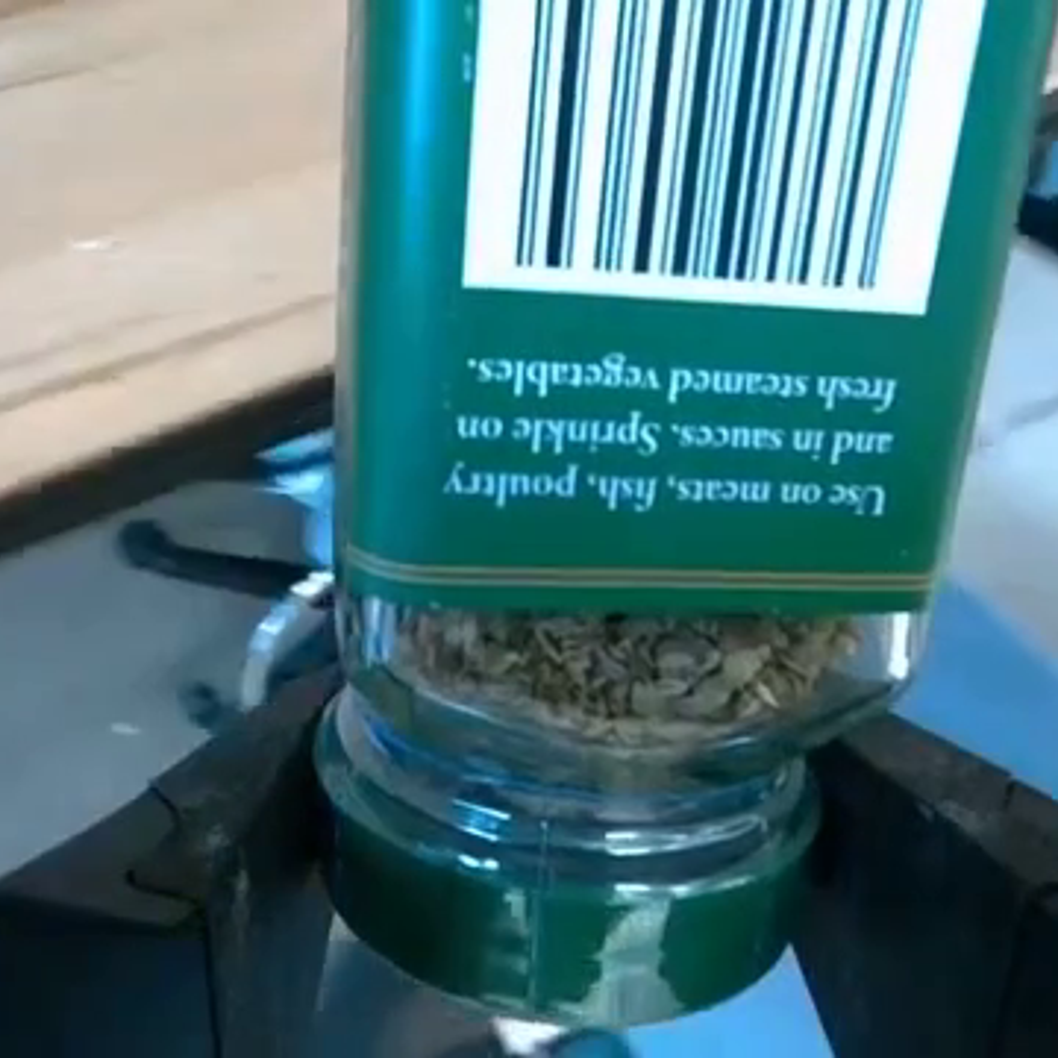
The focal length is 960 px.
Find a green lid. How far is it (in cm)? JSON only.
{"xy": [621, 941], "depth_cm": 7.3}
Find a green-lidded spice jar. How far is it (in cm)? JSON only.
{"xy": [686, 189], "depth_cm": 6.2}
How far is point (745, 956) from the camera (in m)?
0.077
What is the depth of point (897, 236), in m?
0.064
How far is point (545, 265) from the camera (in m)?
0.063
